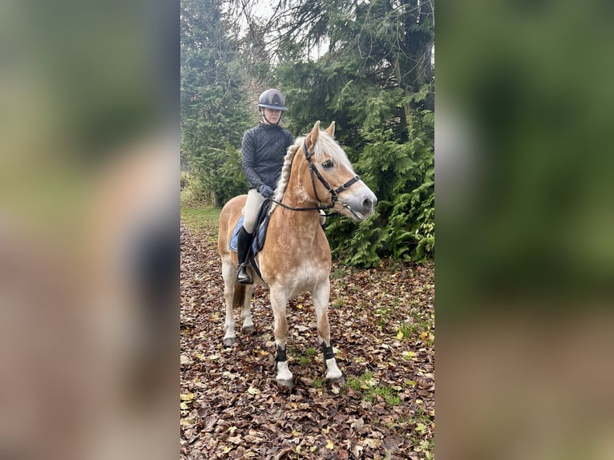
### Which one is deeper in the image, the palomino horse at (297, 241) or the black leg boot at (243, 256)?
The black leg boot is farther.

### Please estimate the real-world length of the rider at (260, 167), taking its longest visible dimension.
About 154 cm, I think.

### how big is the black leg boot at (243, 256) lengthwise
Probably 48 cm.

